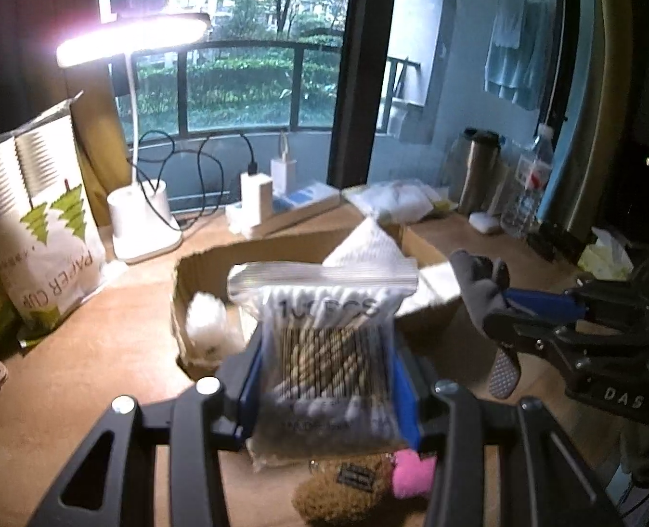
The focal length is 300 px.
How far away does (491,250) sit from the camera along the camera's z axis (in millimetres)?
446

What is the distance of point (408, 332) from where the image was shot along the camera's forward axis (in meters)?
0.254

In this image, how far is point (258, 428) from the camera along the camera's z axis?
0.086 m

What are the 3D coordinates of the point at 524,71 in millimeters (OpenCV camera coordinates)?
(1205, -1141, 1179)

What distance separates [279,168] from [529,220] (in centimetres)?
47.4

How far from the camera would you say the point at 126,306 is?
27.9 cm

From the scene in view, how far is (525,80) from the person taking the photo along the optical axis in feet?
3.956

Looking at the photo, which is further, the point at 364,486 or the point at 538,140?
the point at 538,140

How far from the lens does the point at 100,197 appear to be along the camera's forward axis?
0.357m

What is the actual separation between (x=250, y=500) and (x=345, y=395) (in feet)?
0.494

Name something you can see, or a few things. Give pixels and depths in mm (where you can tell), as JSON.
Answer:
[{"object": "lit desk lamp", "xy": [139, 216], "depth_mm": 346}, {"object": "open cardboard box", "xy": [212, 260], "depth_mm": 274}, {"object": "brown plush toy", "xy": [346, 491], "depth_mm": 147}, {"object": "water bottle", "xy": [529, 183]}, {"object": "paper cup bag", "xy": [43, 221]}]

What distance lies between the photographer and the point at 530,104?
4.132 feet

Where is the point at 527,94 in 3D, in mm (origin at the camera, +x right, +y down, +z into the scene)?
(1227, -1007, 1239)

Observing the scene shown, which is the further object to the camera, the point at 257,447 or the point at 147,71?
the point at 147,71

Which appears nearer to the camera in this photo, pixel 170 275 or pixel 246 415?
pixel 246 415

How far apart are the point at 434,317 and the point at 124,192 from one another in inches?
16.58

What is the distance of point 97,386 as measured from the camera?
195 mm

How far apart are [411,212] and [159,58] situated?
0.538 m
